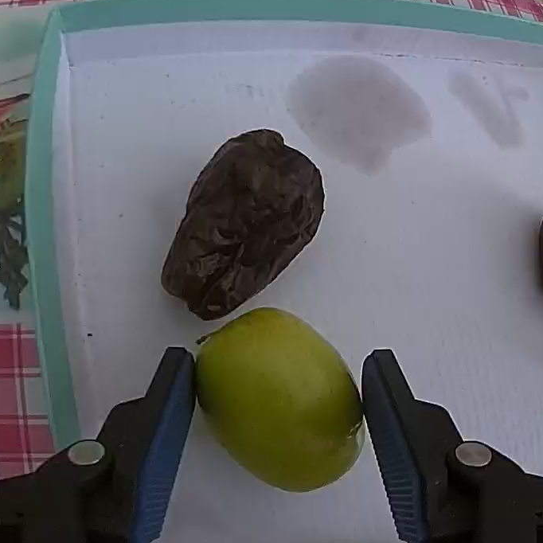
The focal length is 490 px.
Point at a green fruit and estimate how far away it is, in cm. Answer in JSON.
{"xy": [277, 400], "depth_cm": 10.1}
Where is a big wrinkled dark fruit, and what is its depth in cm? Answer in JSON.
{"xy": [245, 221], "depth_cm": 12.5}
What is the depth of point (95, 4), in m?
0.135
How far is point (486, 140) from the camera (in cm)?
19.0
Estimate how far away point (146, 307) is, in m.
0.137
